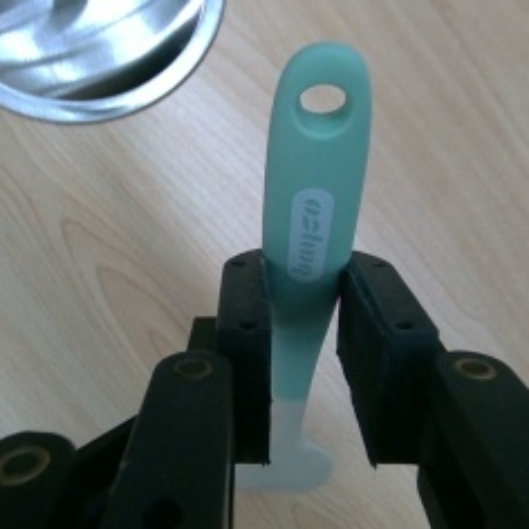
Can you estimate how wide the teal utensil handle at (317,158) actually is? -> 17 mm
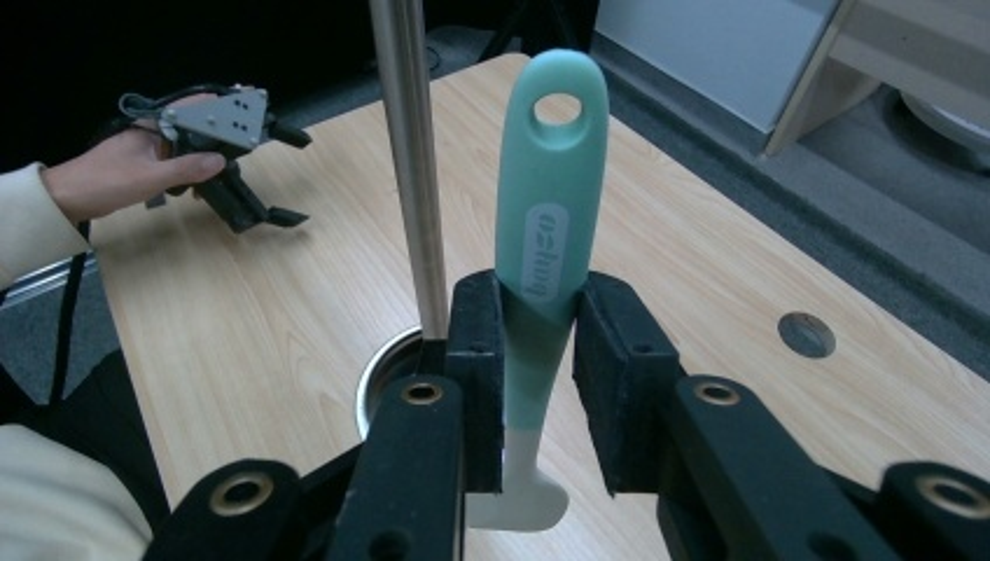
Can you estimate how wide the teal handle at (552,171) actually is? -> 18 mm
